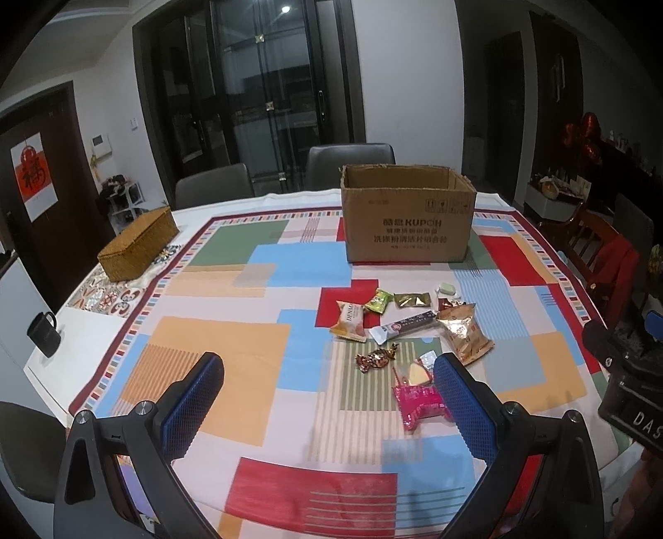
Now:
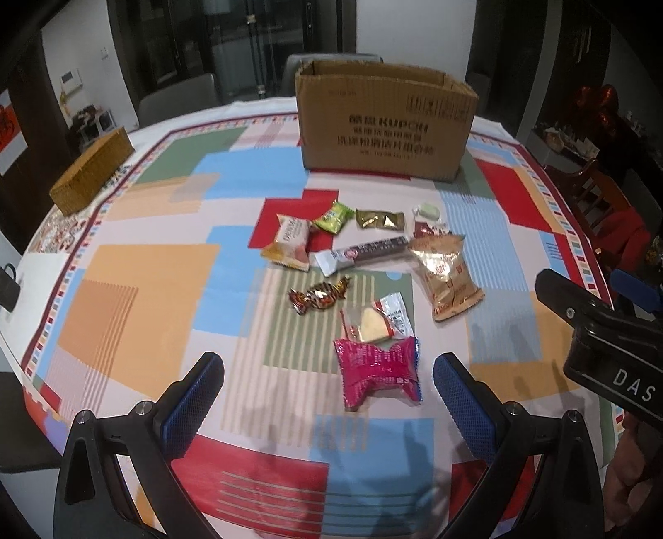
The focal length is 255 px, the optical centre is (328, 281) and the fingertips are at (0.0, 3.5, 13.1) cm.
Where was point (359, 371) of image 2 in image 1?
[413, 404]
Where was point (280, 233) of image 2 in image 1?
[343, 315]
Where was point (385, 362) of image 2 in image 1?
[431, 395]
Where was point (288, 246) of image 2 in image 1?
[350, 325]
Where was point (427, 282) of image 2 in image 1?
[451, 341]
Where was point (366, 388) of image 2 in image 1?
[418, 416]
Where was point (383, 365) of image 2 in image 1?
[429, 397]
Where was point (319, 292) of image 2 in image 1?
[377, 355]
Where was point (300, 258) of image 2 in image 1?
[359, 333]
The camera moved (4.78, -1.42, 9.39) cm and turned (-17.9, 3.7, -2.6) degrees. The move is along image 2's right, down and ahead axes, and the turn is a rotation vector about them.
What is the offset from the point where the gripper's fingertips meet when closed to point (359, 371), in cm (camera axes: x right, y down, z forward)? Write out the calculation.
Match in image 1: (413, 404)
Lens distortion: too large to triangulate
Estimated depth ~ 18.2 cm
Right of the camera ~ 2.4 cm
Down from the camera ~ 6.7 cm
From the fingertips = (right, down, depth) - fingertips = (2.4, 6.7, 18.2) - (0.0, 3.5, 13.1) = (2.4, 3.2, 5.1) cm
Would the fingertips close on that exact spot? no
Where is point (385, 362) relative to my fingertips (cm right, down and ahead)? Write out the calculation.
Match in image 1: (431, 395)
Lens distortion: too large to triangulate
Estimated depth ~ 17.9 cm
Right of the camera ~ 4.3 cm
Down from the camera ~ 6.0 cm
From the fingertips = (right, down, depth) - fingertips = (4.3, 6.0, 17.9) - (0.0, 3.5, 13.1) = (4.3, 2.5, 4.8) cm
Would the fingertips close on that exact spot? no
